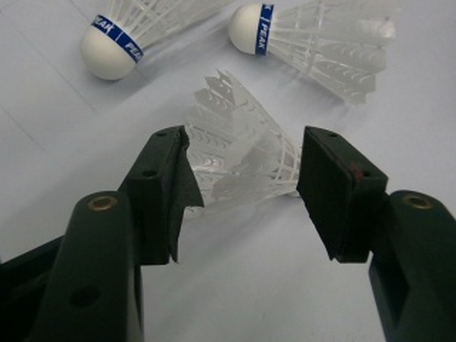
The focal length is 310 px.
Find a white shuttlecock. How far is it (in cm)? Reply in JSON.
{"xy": [329, 36], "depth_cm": 14.6}
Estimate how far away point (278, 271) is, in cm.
15.8
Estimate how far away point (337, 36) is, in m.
0.144
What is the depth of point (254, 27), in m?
0.157
